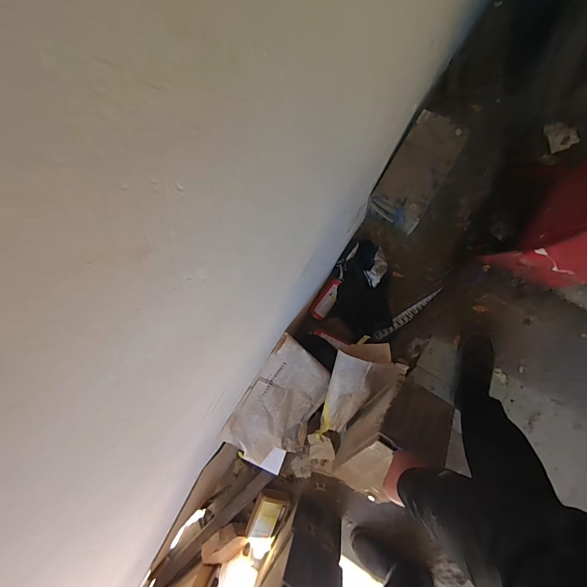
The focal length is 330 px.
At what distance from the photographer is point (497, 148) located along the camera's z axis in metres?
1.18

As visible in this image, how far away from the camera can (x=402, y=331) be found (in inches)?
46.13

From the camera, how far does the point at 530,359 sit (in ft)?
3.60

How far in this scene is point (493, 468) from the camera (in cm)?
72.0

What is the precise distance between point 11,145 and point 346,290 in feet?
3.51

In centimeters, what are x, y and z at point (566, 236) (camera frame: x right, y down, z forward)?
(63.9, -13.4, 77.1)

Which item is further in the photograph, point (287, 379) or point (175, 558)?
point (175, 558)

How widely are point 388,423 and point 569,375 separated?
0.74 meters

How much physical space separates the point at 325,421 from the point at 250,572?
2.049 feet

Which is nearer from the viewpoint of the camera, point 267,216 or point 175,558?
point 267,216

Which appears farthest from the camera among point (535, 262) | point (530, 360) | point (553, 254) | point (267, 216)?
point (530, 360)

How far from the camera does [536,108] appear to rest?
1.04 meters

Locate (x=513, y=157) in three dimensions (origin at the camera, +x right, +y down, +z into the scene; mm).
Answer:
(769, -476, 1150)

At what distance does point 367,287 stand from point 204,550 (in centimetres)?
104.6

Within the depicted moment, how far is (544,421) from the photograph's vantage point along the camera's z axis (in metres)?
1.07

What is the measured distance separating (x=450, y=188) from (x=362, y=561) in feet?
4.18

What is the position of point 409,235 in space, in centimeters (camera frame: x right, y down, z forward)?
(40.8, -20.5, 116.1)

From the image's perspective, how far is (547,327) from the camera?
3.592 ft

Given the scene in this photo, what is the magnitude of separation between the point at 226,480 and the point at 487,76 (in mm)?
1680

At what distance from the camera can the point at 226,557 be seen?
114.1 cm

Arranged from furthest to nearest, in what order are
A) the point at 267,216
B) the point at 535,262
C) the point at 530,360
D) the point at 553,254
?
1. the point at 530,360
2. the point at 535,262
3. the point at 553,254
4. the point at 267,216

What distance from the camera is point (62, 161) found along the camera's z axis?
0.462ft
